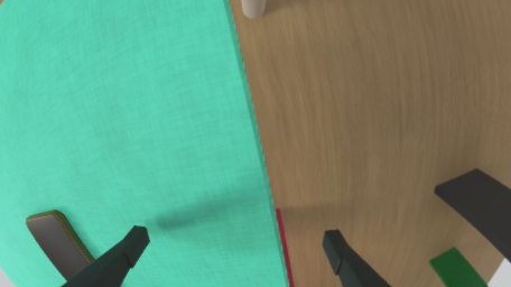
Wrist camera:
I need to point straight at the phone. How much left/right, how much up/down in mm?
Left: 140 millimeters / down: 44 millimeters
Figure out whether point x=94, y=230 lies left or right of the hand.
Left
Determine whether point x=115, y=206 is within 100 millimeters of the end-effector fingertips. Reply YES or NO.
YES
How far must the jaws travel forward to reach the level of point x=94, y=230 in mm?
8 millimeters
